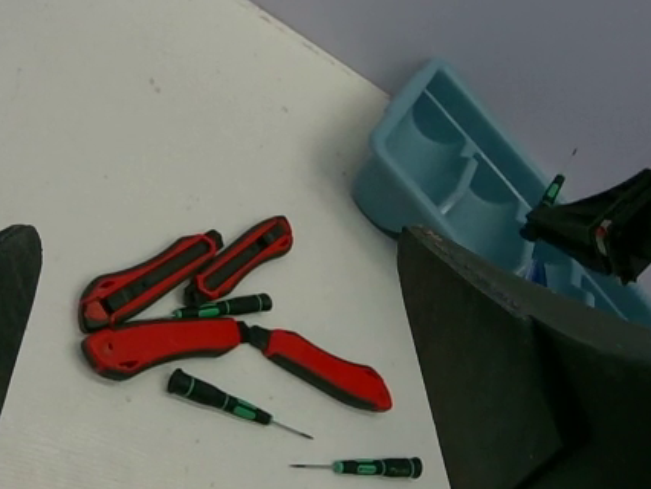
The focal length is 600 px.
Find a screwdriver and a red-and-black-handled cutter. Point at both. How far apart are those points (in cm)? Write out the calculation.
Screwdriver: at (184, 385), depth ≈ 45.5 cm
Red-and-black-handled cutter: at (116, 295), depth ≈ 45.5 cm
Gap in the image plane ≈ 8.6 cm
Depth gap = 45.5 - 45.5 = 0.0 cm
Total distance = √(gap in the image plane² + depth gap²) = √(8.6² + 0.0²) = 8.6 cm
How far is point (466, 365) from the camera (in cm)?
10.7
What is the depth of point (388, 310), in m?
0.657
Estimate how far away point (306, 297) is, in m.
0.595
